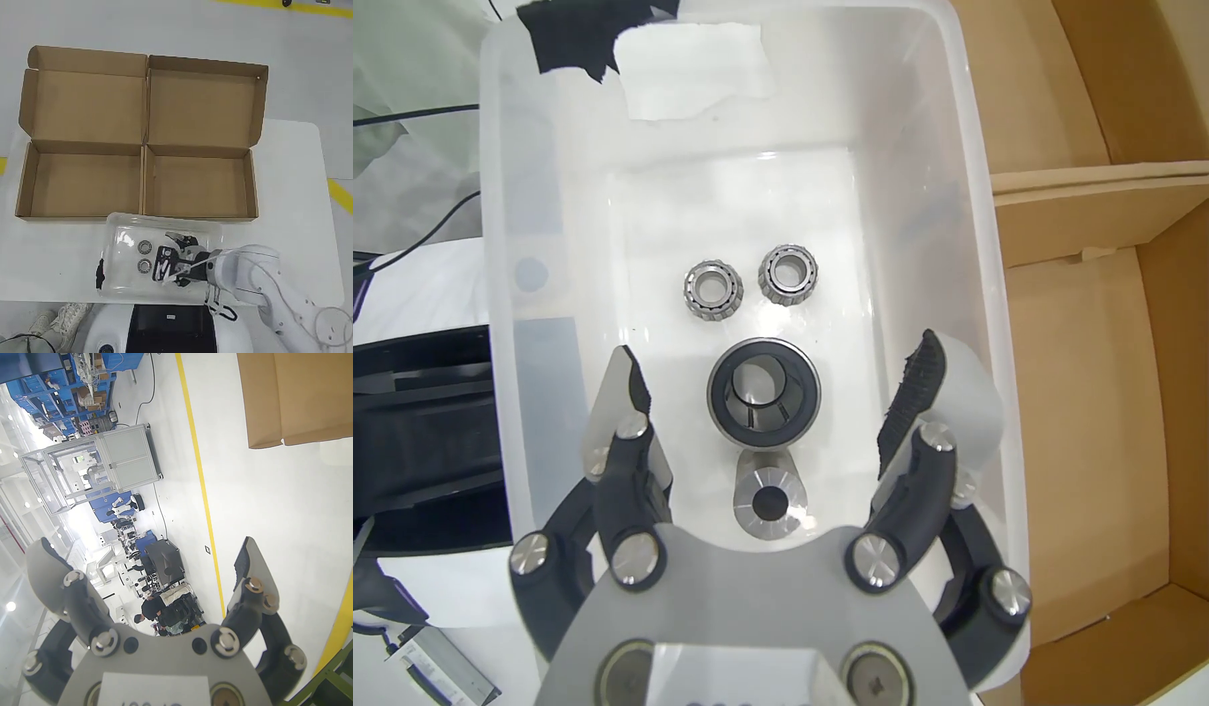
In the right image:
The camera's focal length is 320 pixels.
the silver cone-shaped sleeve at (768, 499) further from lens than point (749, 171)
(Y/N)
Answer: N
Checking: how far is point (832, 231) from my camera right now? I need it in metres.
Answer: 0.22 m
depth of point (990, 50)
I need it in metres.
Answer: 0.22 m
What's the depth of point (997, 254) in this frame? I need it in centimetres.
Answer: 12 cm
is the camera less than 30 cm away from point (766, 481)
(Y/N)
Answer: Y
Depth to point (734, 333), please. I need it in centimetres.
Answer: 21 cm
